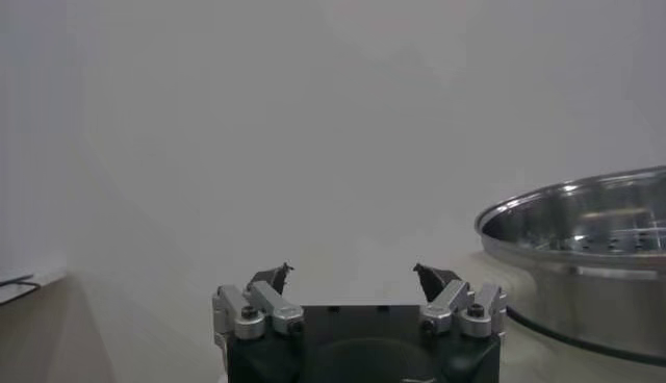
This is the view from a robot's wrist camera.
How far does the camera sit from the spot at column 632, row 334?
22.8 cm
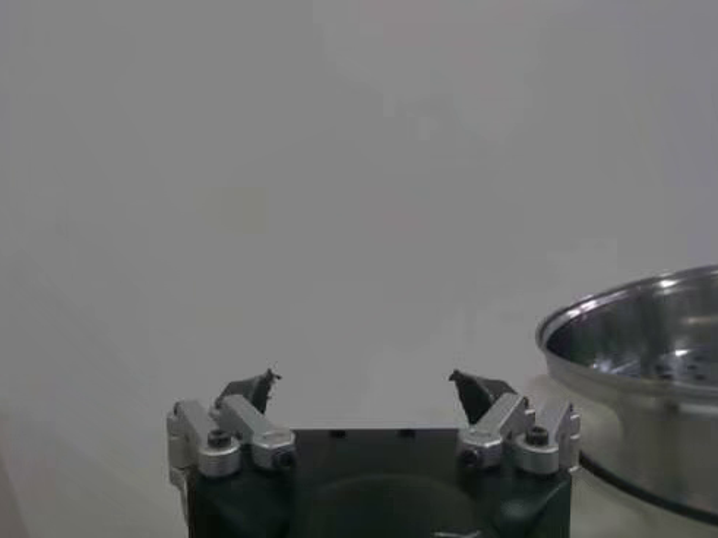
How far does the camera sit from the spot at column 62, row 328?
59.6 cm
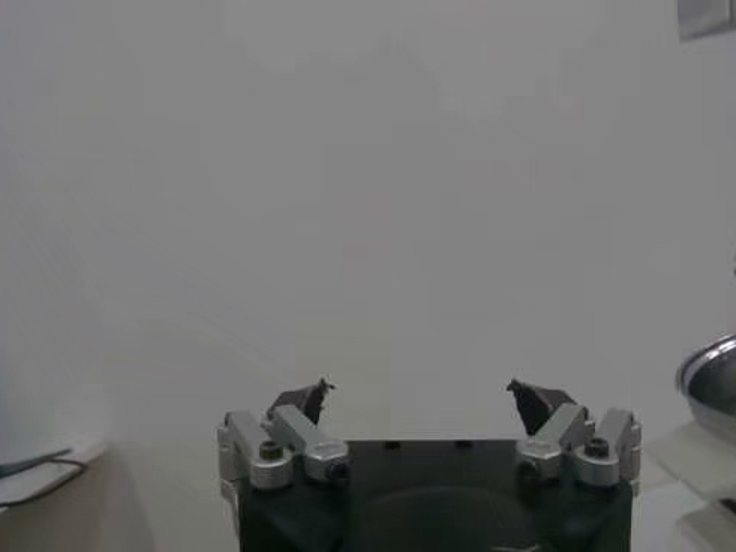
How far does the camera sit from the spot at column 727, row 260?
60.2 cm
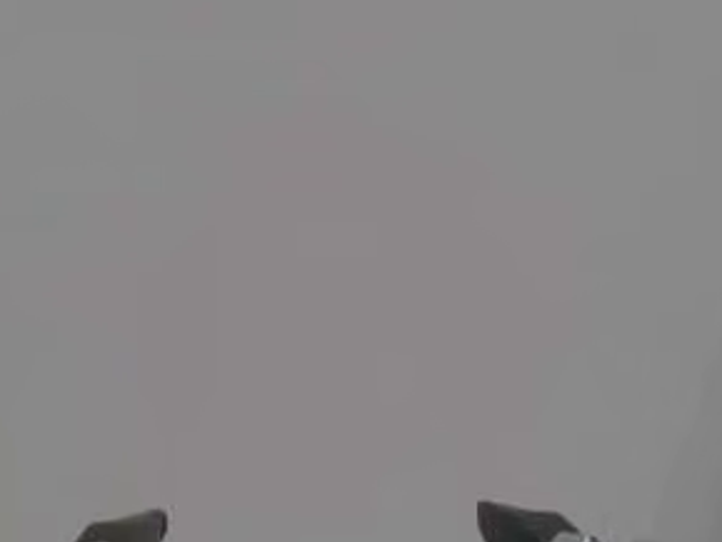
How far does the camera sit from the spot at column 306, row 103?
67.3 cm
